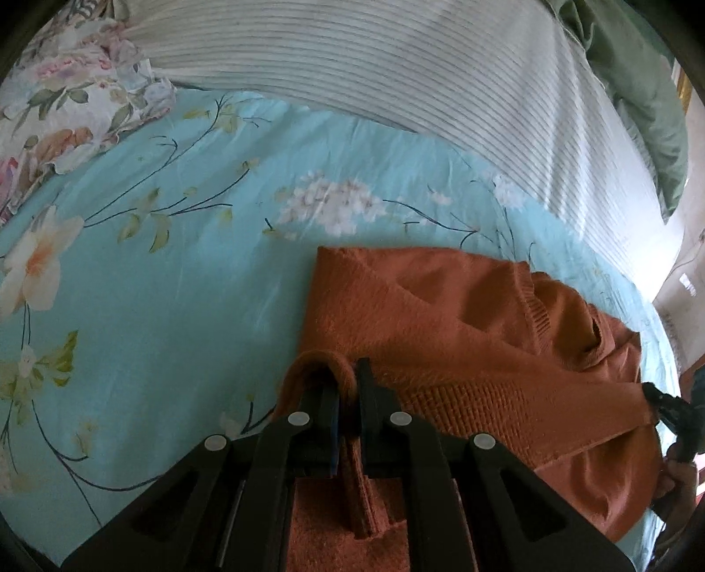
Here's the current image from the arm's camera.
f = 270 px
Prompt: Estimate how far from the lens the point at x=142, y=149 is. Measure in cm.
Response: ~16.5 cm.

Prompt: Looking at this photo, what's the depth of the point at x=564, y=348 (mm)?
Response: ~189 mm.

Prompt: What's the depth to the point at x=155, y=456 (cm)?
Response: ~8.3 cm.

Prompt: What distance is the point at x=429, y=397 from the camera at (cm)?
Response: ~12.3 cm.

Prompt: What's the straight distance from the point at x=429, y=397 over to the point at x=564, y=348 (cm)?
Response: ~17.3 cm.

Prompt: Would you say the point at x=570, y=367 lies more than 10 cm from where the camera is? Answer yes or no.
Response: Yes.

